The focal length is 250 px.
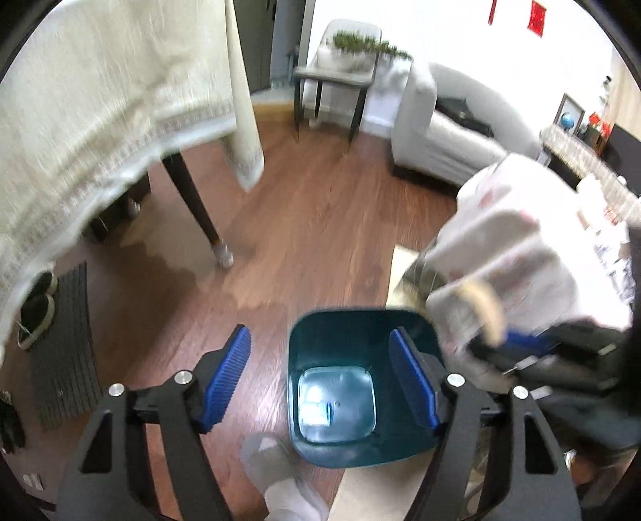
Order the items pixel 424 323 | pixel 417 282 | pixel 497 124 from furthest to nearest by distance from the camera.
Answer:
pixel 497 124 > pixel 417 282 > pixel 424 323

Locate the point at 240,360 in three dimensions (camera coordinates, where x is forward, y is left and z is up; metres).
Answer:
(0.104, 0.036, -0.044)

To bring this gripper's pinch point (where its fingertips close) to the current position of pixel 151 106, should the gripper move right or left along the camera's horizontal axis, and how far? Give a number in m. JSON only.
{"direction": "left", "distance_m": 0.222}

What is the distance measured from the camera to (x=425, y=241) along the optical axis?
87.8 centimetres

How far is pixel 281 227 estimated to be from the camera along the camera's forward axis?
83.7cm

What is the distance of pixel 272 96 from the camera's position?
1925 mm

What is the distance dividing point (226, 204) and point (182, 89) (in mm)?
667

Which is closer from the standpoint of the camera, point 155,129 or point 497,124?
point 155,129

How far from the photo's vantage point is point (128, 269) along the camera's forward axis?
2.134 feet

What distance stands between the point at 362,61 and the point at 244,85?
1189mm

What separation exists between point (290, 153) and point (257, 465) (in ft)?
4.22

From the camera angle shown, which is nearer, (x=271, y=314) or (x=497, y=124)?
(x=271, y=314)

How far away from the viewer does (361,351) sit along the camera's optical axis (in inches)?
20.10

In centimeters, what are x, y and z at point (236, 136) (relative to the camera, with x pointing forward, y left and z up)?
(39.3, 15.2, 24.0)

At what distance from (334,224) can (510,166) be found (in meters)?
0.67

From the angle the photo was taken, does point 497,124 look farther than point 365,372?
Yes

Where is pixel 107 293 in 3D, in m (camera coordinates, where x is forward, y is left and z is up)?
(0.583, 0.693, -0.090)

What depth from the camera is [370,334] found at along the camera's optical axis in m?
0.43

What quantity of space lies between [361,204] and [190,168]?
0.85m

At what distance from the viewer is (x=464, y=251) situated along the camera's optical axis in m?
0.27

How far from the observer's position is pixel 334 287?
0.71 metres

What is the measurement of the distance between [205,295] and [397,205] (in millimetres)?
823

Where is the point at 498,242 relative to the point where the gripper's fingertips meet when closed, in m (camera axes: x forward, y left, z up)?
(0.085, -0.198, 0.060)

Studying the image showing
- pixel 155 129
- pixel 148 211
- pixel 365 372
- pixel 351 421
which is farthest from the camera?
pixel 148 211

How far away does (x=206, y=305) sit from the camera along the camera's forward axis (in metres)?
0.62

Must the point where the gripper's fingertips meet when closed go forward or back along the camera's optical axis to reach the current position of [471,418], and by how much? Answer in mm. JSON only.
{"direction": "back", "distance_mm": 77}

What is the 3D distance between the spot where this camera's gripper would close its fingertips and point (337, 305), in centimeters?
55.3
